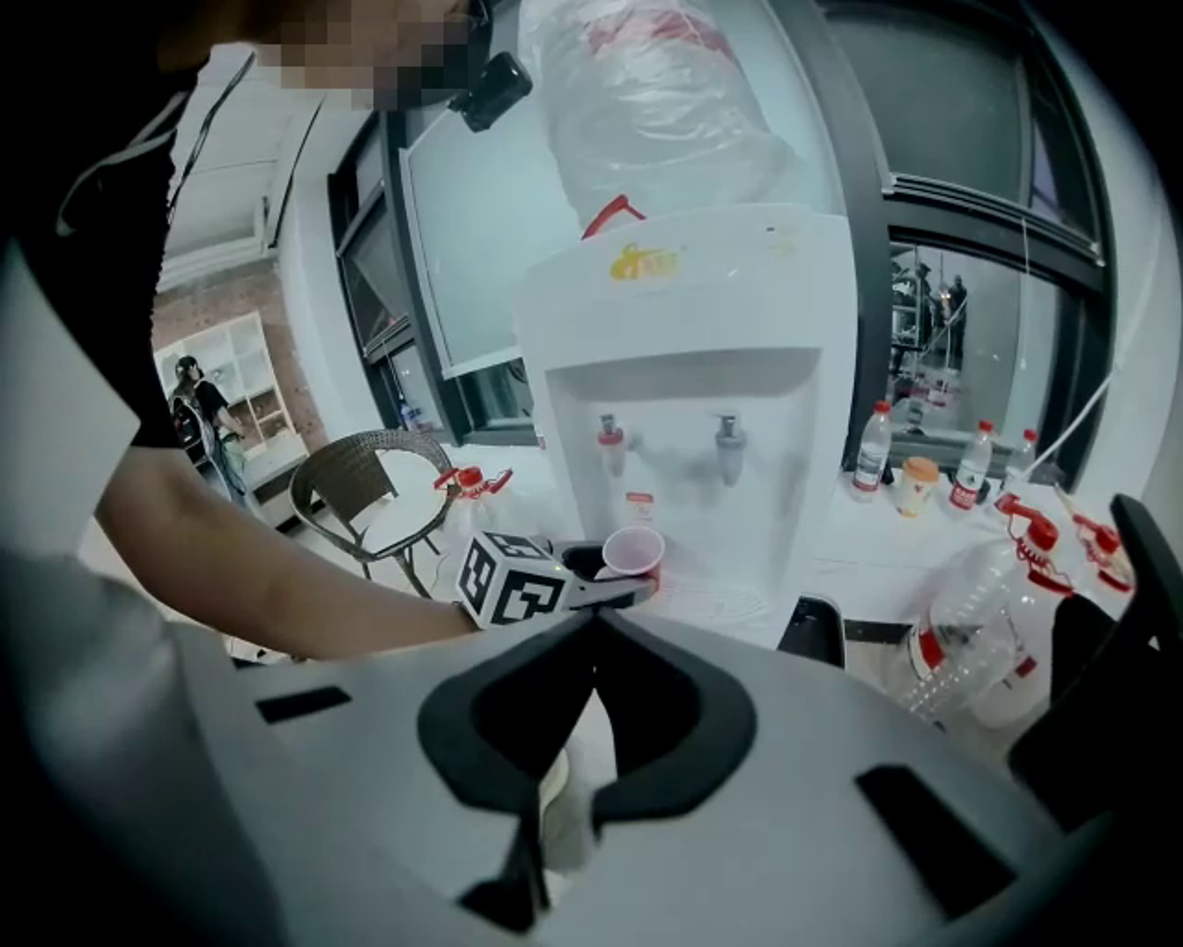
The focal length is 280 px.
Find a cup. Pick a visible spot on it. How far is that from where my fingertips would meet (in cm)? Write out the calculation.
Where the fingertips would meet: pixel (579, 603), depth ≈ 10.7 cm
Cup: pixel (634, 552), depth ≈ 34.4 cm
Forward = object depth − fingertip depth = 34.4 − 10.7 = 23.7 cm
Right of the fingertips ≈ 5.5 cm
Down from the fingertips ≈ 4.9 cm
Straight-line distance = √(forward² + right² + down²) = √(23.7² + 5.5² + 4.9²) = 24.8 cm
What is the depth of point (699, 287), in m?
0.175
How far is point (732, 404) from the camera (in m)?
0.236
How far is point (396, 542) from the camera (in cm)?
67.7
